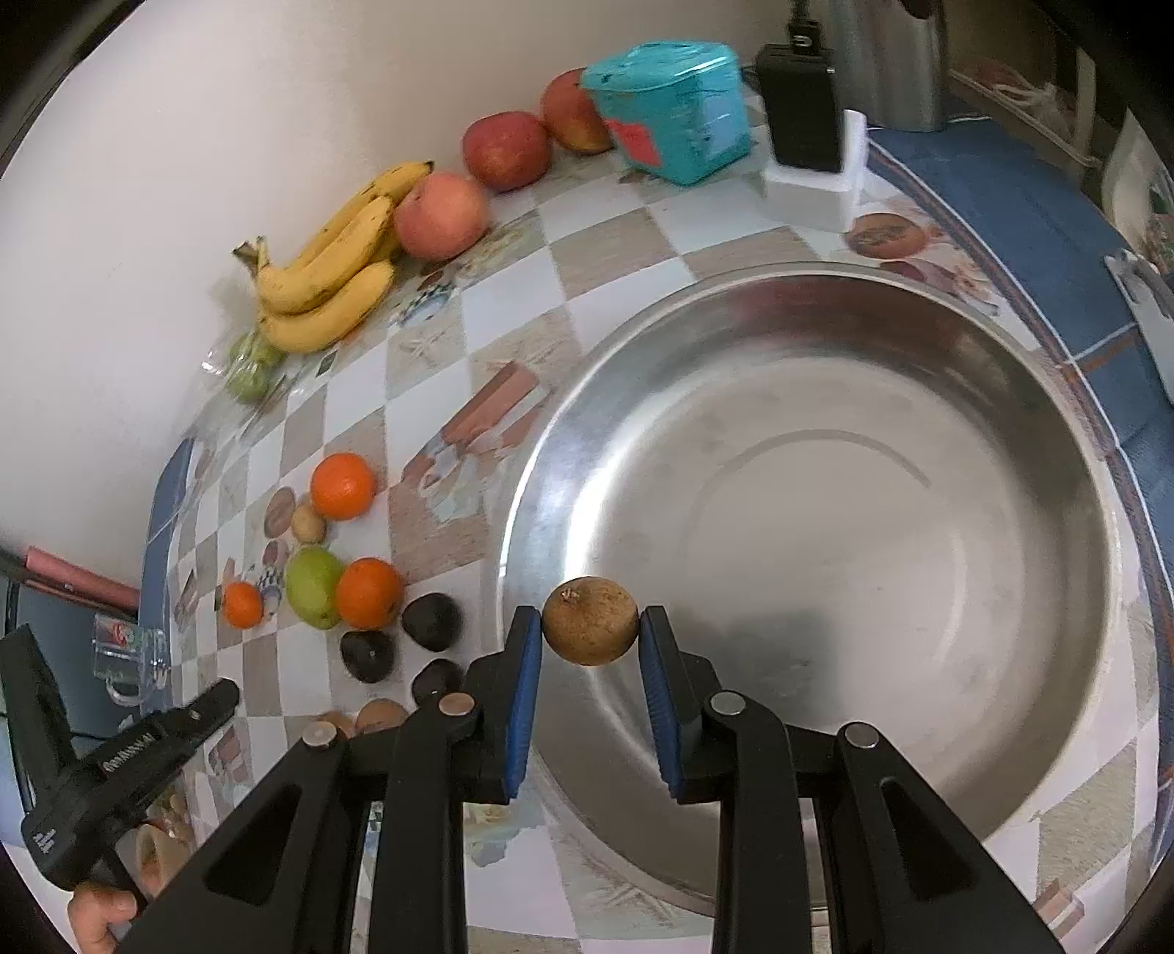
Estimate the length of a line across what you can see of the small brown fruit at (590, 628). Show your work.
Actual size ≈ 2.5 cm
Opposite edges: (590, 576), (590, 666)
Size in the image = 666 − 576 = 90 px
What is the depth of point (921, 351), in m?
0.133
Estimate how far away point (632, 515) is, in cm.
17.7
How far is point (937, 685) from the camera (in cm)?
11.2
